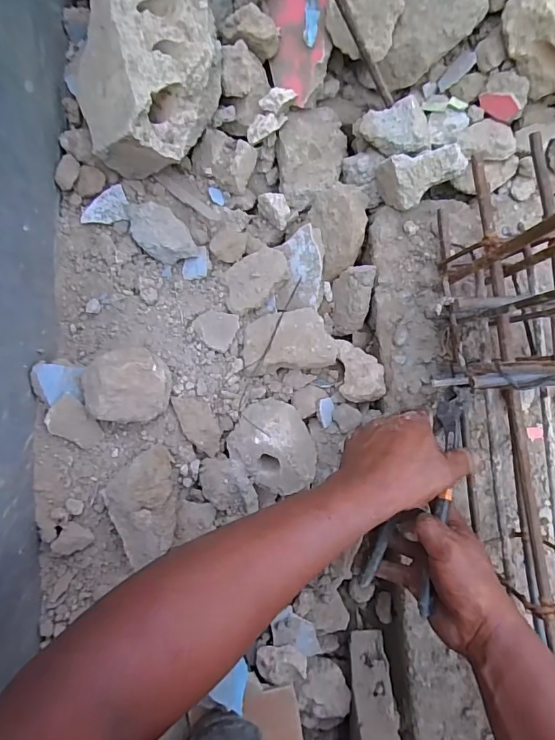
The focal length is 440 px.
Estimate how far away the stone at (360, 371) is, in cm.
52.7
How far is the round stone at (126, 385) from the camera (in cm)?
44.0
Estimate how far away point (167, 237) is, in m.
0.503
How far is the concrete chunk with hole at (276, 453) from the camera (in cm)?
49.2
